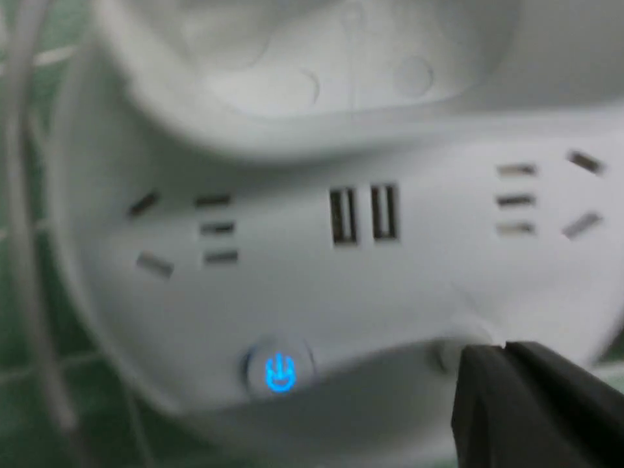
point (559, 45) observed depth: 10.2 cm
point (371, 61) depth from viewpoint: 11.8 cm
distance camera to point (209, 205): 12.0 cm
